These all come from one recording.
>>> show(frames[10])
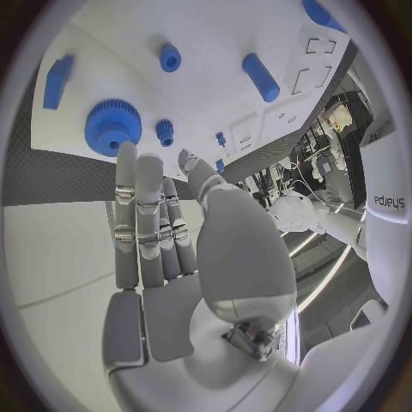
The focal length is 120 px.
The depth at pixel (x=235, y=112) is one hundred forty-eight millimetres.
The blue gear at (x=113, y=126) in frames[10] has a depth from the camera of seventy-seven millimetres.
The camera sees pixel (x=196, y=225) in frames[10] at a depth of one thousand four hundred eighty-six millimetres.
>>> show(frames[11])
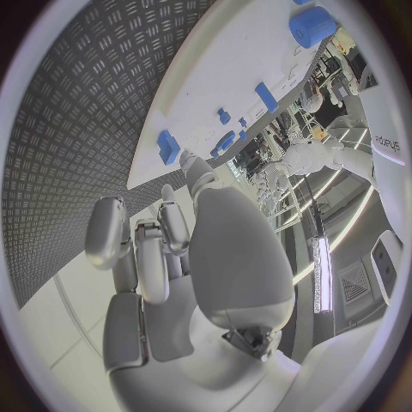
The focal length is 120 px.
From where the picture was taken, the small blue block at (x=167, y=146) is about one hundred ten millimetres away.
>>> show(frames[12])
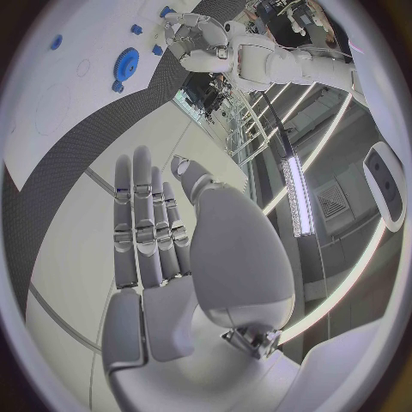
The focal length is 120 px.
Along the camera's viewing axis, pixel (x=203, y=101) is one thousand six hundred ninety-nine millimetres out.
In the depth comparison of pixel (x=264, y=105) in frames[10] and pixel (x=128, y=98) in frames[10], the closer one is pixel (x=128, y=98) in frames[10].
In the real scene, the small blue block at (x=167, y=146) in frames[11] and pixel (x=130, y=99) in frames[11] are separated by fifty-three millimetres, point to point.
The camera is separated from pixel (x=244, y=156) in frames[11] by two thousand three millimetres.
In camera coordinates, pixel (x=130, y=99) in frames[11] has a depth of sixty-four millimetres.
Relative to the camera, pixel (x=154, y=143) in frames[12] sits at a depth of one thousand one hundred seventy-one millimetres.
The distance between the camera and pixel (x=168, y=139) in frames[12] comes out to one thousand two hundred forty-eight millimetres.
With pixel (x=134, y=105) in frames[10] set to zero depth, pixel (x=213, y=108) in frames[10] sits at forty-five millimetres.
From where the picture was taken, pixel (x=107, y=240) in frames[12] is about eight hundred ninety-one millimetres away.
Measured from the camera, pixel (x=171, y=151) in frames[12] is one thousand two hundred seventy-two millimetres away.
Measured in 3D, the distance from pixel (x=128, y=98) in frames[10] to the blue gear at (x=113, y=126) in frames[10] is twenty-five millimetres.
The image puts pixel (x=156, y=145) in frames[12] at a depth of one thousand one hundred eighty-seven millimetres.
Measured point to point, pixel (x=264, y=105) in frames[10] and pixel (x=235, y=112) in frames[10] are fifty-six millimetres apart.
